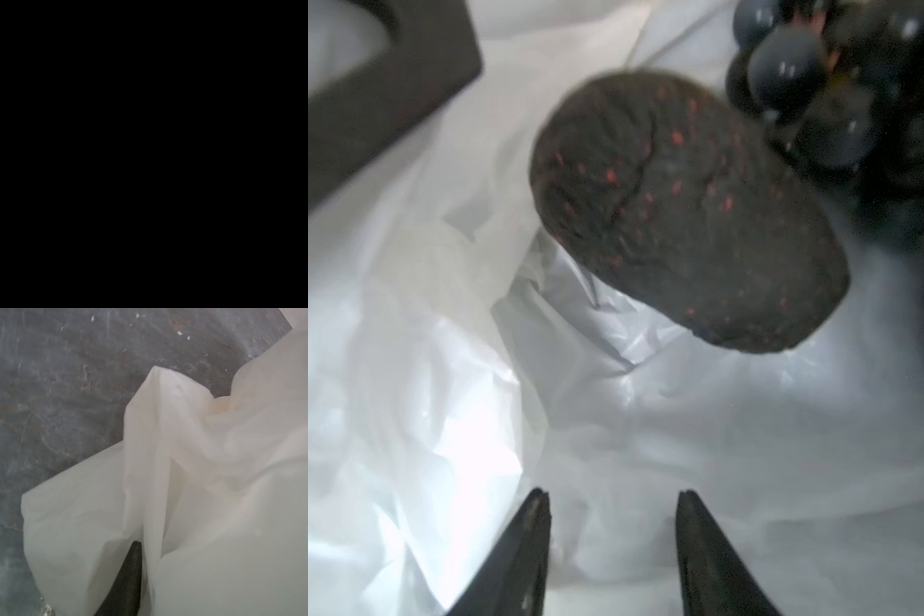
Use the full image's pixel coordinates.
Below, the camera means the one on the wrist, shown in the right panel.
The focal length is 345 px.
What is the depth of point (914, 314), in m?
0.105
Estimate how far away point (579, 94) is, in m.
0.076
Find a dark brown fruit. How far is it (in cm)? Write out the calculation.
Location: (687, 214)
Edge pixels: (551, 117), (838, 305)
Apparent size = √((838 - 551)² + (305 - 117)²) = 343 px
True size ≈ 7.6 cm
Distance = focal length × true size / apparent size = 345 × 7.6 / 343 = 7.6 cm
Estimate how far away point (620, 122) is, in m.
0.071
